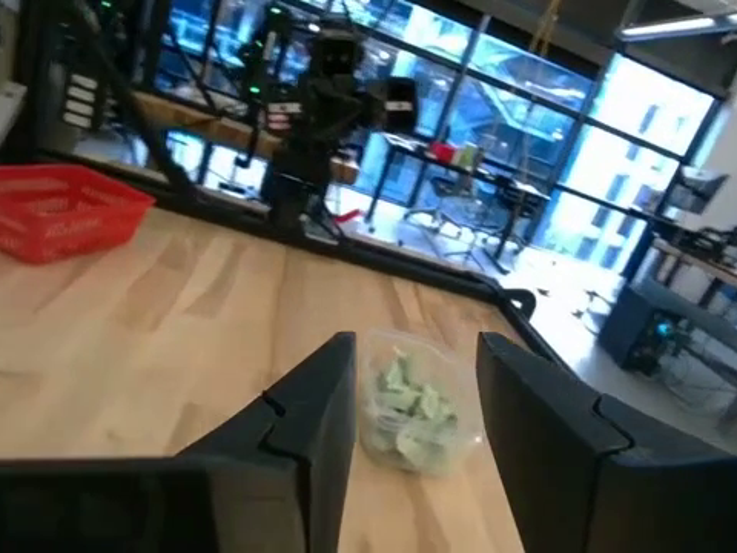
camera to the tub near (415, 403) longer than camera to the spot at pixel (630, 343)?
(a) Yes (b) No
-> (b)
